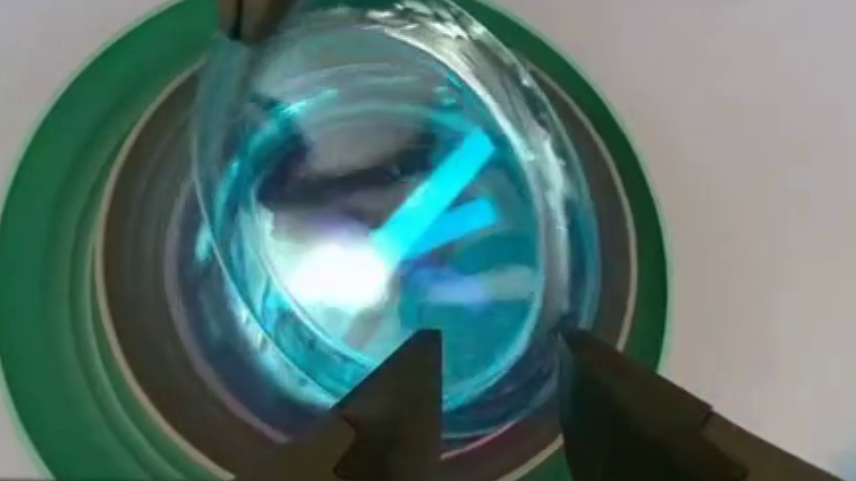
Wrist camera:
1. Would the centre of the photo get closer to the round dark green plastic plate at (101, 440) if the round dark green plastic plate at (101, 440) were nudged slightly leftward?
no
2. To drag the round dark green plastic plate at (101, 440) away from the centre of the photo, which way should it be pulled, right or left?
left
